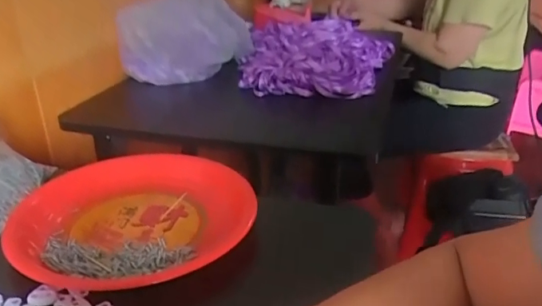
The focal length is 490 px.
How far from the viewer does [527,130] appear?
1847mm

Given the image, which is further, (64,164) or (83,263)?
(64,164)

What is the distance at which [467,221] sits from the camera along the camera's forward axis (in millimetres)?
979

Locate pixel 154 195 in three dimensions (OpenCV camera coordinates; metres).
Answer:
(-0.128, 0.047, 0.539)

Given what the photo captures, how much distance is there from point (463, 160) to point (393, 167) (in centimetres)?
20.2

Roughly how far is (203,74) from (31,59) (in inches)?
14.41

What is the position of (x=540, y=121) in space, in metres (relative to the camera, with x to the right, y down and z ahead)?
(1.018, -0.121, 1.829)

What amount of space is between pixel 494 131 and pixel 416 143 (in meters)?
0.263

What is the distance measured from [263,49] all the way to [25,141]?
18.34 inches

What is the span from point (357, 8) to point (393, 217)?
2.081 ft

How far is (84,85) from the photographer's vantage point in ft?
3.335

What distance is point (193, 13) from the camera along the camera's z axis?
2.682 ft

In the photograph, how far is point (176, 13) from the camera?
79.7 centimetres

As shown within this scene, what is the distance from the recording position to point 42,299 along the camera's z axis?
397mm

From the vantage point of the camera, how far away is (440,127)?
1.269m

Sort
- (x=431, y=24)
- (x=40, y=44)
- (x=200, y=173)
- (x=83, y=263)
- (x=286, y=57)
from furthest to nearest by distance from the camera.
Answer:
(x=431, y=24), (x=40, y=44), (x=286, y=57), (x=200, y=173), (x=83, y=263)

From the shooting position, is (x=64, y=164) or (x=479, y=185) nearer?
(x=64, y=164)

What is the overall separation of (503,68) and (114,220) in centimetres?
115.6

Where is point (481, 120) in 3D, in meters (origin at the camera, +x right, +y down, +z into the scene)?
(0.564, -0.088, 1.297)

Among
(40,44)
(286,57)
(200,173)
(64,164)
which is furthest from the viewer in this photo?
(40,44)

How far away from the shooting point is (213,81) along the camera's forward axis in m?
0.926

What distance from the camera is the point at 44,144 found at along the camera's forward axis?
755mm
